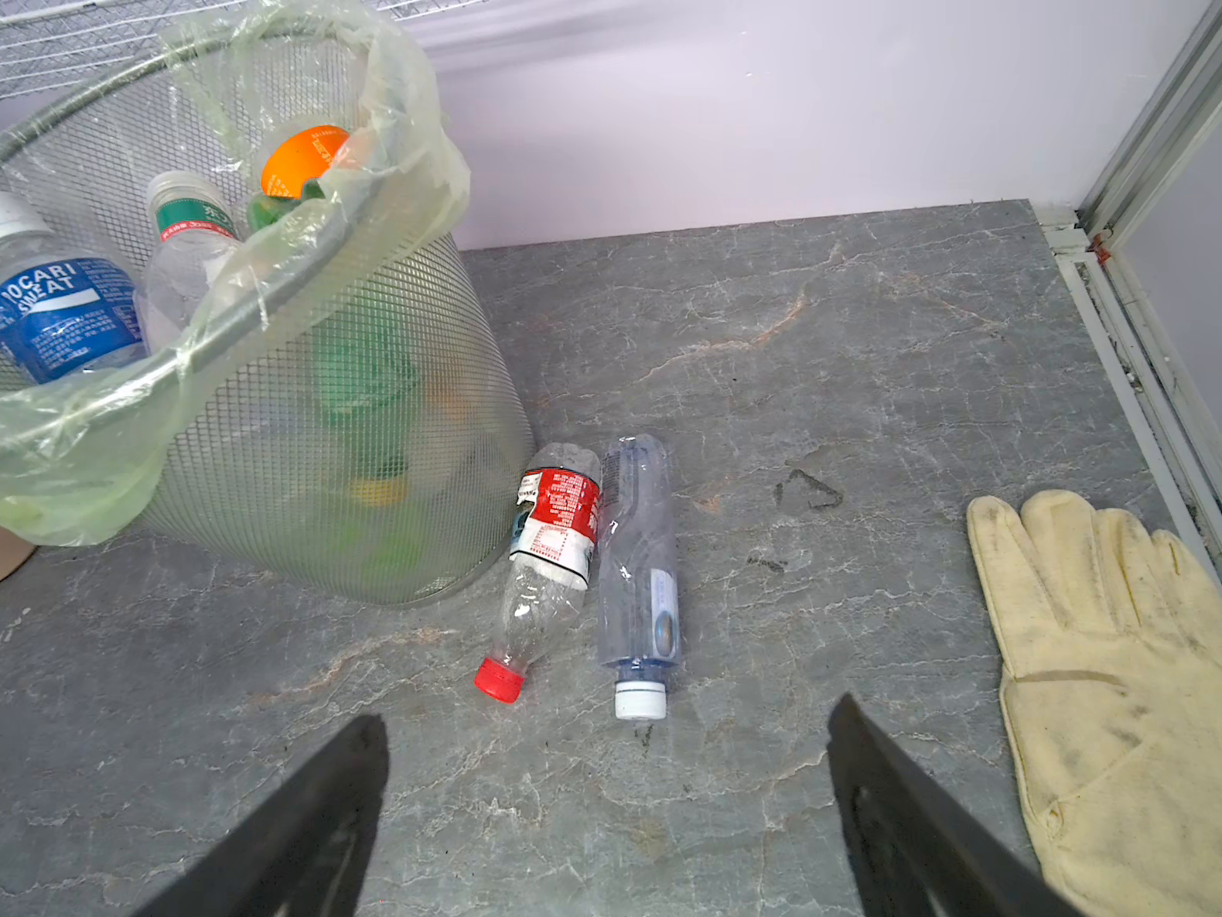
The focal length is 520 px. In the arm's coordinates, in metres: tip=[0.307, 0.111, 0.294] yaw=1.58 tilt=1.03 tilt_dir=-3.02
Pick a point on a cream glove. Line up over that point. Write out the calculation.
Cream glove: at (1111, 683)
Going straight down, the gripper lands at: (686, 776)
Gap right in the picture ≈ 0.248 m
Gap up in the picture ≈ 0.039 m
Picture right, in the arm's axes = (cos(yaw), sin(yaw)) = (cos(1.58), sin(1.58)) = (-0.009, 1.000)
Picture up, in the arm's axes = (-sin(yaw), cos(yaw)) = (-1.000, -0.009)
Move = gap right × picture right + gap up × picture up = 0.248 × (-0.009, 1.000) + 0.039 × (-1.000, -0.009) = (-0.041, 0.248) m
New position = tip + move = (0.307, 0.111) + (-0.041, 0.248) = (0.266, 0.359) m
Distance to move = √((-0.041)² + 0.248²) = 0.251 m
Lined up already (within 0.02 m)? 0.251 ≥ 0.02, so no
